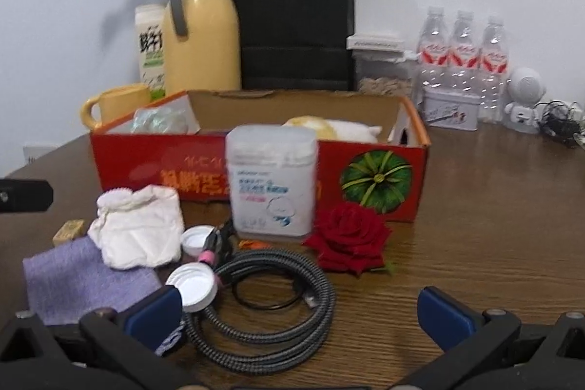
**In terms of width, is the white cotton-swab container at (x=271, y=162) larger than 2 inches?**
yes

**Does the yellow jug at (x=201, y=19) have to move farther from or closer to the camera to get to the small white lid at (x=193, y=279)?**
closer

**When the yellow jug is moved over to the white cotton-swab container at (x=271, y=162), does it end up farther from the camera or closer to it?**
closer

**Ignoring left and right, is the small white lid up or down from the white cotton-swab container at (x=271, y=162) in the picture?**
down

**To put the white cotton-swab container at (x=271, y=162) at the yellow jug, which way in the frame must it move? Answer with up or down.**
up

